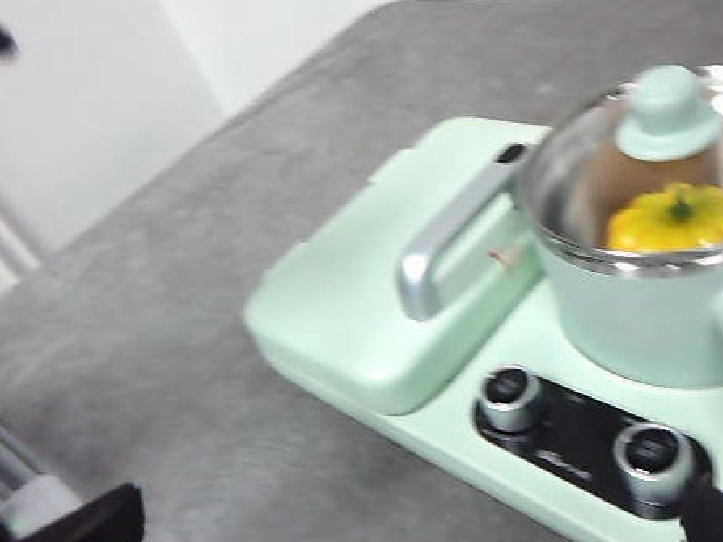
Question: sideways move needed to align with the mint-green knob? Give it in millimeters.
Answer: 122mm right

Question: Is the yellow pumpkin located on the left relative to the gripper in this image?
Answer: no

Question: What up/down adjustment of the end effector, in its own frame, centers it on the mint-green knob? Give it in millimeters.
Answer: 38mm up

